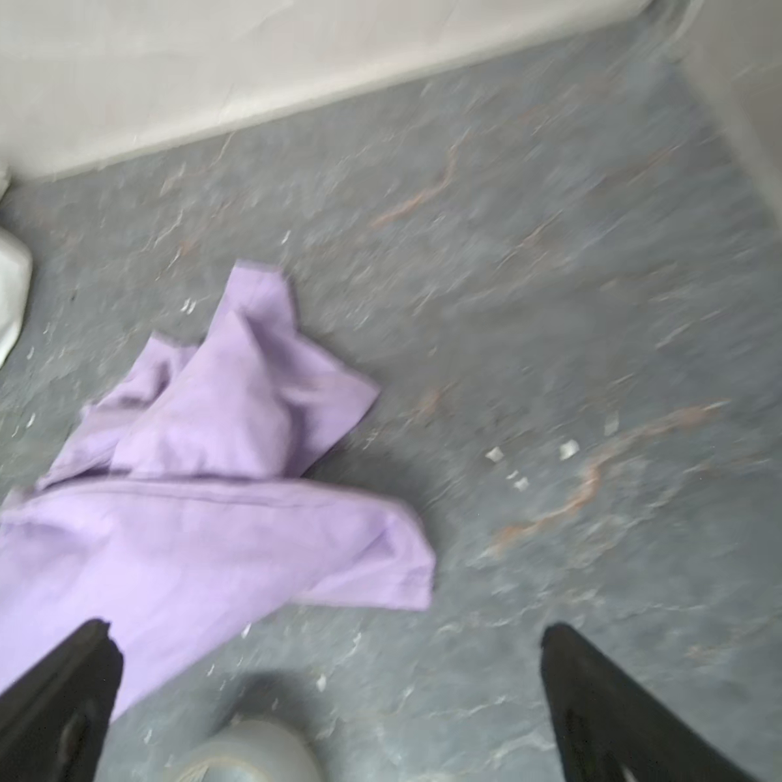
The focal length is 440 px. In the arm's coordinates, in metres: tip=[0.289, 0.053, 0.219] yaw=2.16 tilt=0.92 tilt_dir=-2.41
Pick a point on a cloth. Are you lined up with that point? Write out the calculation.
Cloth: pixel (204, 515)
Going straight down, the gripper lands at: (390, 619)
Error right in the image ≈ -0.097 m
Error up in the image ≈ 0.053 m
Image right, in the arm's axes = (cos(yaw), sin(yaw)) = (cos(2.16), sin(2.16)) = (-0.556, 0.831)
Image up, in the arm's axes = (-sin(yaw), cos(yaw)) = (-0.831, -0.556)
Move = error right × image right + error up × image up = -0.097 × (-0.556, 0.831) + 0.053 × (-0.831, -0.556) = (0.010, -0.110) m
Target = tip + move = (0.289, 0.053) + (0.010, -0.110) = (0.299, -0.057) m
Distance to move = √(0.010² + (-0.110)²) = 0.110 m
Lined up (within 0.02 m)? 0.110 ≥ 0.02, so no
